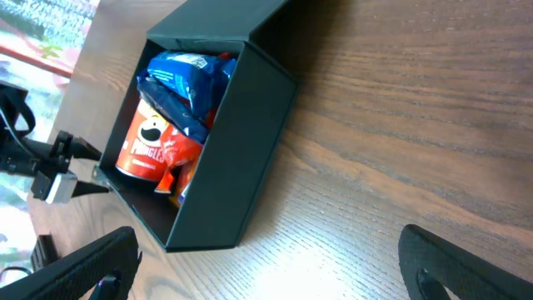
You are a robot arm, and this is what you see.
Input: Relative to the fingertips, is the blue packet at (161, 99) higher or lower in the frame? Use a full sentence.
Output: The blue packet at (161, 99) is higher in the frame.
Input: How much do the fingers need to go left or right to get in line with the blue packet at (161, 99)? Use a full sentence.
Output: The lateral move that lines the hand up with the blue packet at (161, 99) is 9.8 cm left.
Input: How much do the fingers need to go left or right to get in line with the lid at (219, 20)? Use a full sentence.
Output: The lateral move that lines the hand up with the lid at (219, 20) is 4.4 cm left.
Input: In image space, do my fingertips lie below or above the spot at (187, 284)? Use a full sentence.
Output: The fingertips appear above the spot at (187, 284) in the camera image.
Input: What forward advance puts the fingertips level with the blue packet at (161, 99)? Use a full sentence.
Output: Counting only the direction the gripper points, the blue packet at (161, 99) is ahead of the jaw tips by 17.9 cm.
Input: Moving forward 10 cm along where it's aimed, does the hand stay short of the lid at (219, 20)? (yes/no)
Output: yes
